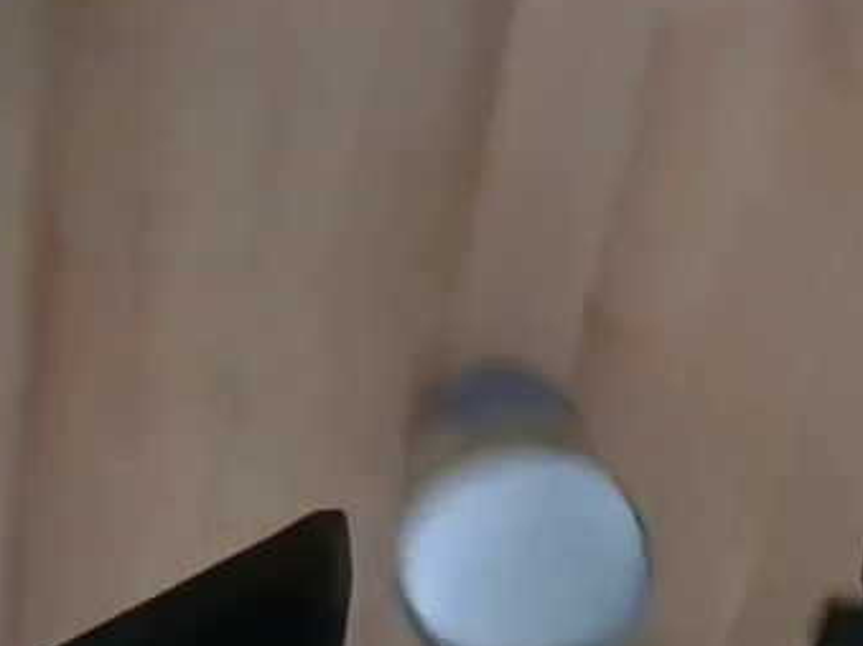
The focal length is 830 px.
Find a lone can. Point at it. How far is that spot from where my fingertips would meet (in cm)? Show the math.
Where the fingertips would meet: pixel (624, 556), depth ≈ 11.0 cm
Lone can: pixel (520, 560), depth ≈ 22.1 cm
Ahead = object depth - fingertip depth = 22.1 - 11.0 = 11.1 cm
Right of the fingertips ≈ -1.7 cm
Down from the fingertips ≈ 2.1 cm
Total distance = sqrt(ahead^2 + right^2 + down^2) = sqrt(11.1^2 + (-1.7)^2 + 2.1^2) = 11.4 cm
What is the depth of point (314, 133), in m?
0.273
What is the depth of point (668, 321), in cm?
30.8
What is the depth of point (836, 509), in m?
0.341
